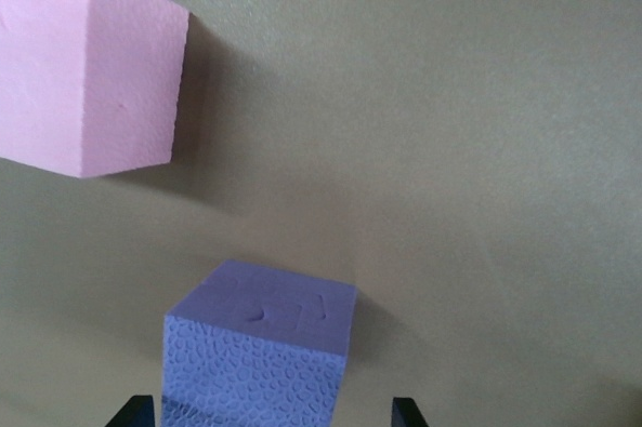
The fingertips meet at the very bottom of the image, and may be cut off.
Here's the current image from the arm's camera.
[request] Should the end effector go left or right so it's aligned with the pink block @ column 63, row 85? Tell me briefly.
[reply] Left.
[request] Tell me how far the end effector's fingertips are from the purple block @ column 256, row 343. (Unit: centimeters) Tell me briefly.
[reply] 5 cm away.
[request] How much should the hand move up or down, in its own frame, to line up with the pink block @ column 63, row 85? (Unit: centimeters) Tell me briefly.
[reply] Around 12 cm up, I think.
